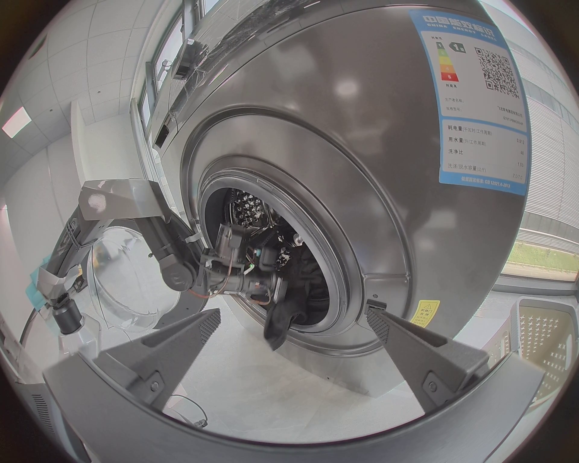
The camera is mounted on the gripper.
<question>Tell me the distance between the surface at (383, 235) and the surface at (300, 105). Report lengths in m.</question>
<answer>Approximately 0.112 meters</answer>
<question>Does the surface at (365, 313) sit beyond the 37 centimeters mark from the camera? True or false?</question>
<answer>False</answer>
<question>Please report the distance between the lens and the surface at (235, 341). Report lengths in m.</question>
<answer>Approximately 0.583 meters</answer>
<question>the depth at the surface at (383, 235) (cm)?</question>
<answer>Approximately 10.6 centimeters</answer>
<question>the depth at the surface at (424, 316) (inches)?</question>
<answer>Approximately 4.2 inches</answer>
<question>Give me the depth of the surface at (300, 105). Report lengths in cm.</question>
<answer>Approximately 9.2 centimeters</answer>
